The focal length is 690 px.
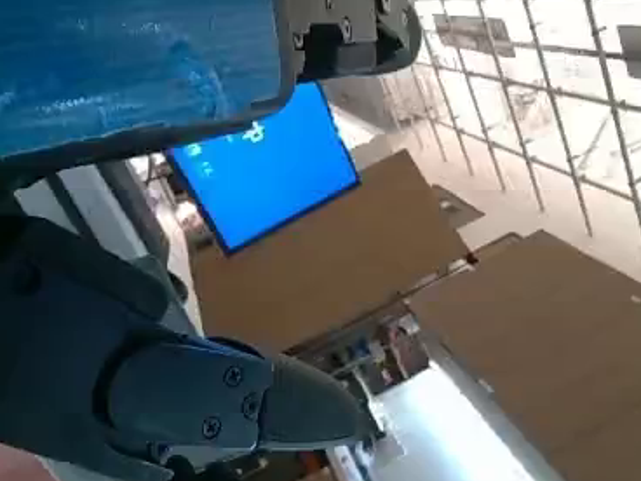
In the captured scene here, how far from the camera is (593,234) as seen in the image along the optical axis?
13.661ft

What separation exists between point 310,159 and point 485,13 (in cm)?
337.2

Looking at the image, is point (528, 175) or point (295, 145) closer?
point (295, 145)

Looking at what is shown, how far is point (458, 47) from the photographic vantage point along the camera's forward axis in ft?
16.111

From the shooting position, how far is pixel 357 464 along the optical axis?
10.343 feet

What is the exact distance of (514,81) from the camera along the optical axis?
4.473 m

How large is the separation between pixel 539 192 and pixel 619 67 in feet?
4.309

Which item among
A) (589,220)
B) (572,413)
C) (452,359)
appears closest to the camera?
(572,413)

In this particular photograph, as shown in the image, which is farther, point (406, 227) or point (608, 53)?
point (406, 227)

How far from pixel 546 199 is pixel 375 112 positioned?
1.529 metres

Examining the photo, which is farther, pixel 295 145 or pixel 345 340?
pixel 345 340

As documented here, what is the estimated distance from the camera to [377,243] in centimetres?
437.8

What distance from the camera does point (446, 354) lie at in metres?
3.318

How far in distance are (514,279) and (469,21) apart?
6.608 feet

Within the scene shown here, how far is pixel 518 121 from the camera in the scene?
4.597 m

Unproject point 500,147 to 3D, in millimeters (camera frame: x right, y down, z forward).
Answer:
(1277, -661, 4908)

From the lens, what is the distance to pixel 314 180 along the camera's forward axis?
1.537 metres

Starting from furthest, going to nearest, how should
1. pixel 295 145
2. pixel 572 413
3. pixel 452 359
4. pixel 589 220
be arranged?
pixel 589 220 → pixel 452 359 → pixel 572 413 → pixel 295 145

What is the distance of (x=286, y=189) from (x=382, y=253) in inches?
113.64

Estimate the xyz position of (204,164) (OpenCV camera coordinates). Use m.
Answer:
(-0.245, -0.160, 1.439)

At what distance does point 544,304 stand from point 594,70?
1.344m

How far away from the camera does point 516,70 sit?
443.2 centimetres

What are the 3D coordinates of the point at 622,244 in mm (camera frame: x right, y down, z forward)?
(1719, 26, 3939)
